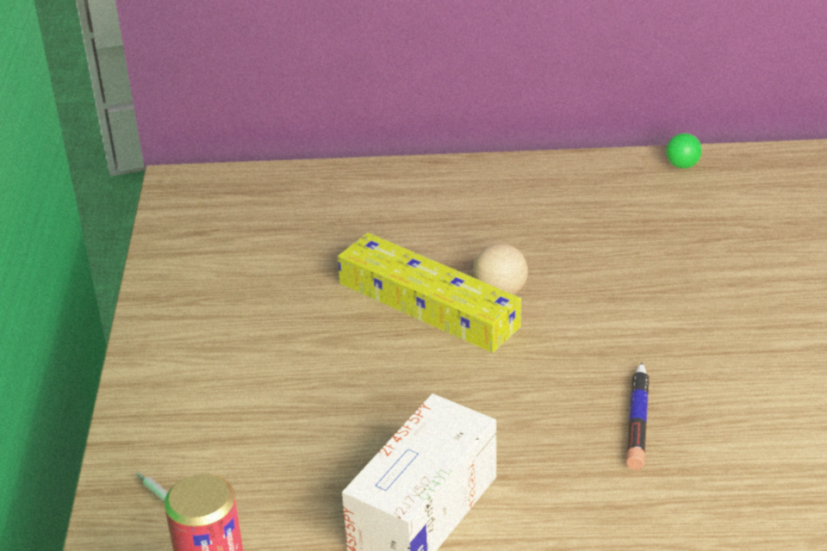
- What's the range from the camera to the box seen at (x=431, y=292) (cm)? Answer in a sentence.
- In camera coordinates, the box seen at (x=431, y=292) has a depth of 146 cm.
- Which one's nearer, the ball seen at (x=683, y=151) or pixel (x=594, y=430)? Answer in a sentence.
- Checking the ball seen at (x=683, y=151) against pixel (x=594, y=430), the one with less depth is pixel (x=594, y=430).
- Looking at this photo, is pixel (x=457, y=349) or pixel (x=233, y=500) farther from where the picture was taken? Answer in a sentence.
- Between pixel (x=457, y=349) and pixel (x=233, y=500), the more distant from the lens is pixel (x=457, y=349).
- distance camera the plug seen at (x=153, y=486)
(Unit: cm) Answer in a sentence.
- The range from the camera to the plug seen at (x=153, y=486) is 130 cm.
- Find the depth of the marker seen at (x=637, y=419). (Unit: cm) Answer in a sentence.
- The photo places the marker seen at (x=637, y=419) at a depth of 134 cm.
- Distance of pixel (x=665, y=250) from the lens (cm)? Answer in a sentence.
- Measured from the camera, pixel (x=665, y=250) is 156 cm away.
- If I'm looking through this camera, how far away is pixel (x=631, y=393) (cm)? Answer in a sentence.
- The photo places pixel (x=631, y=393) at a depth of 138 cm.
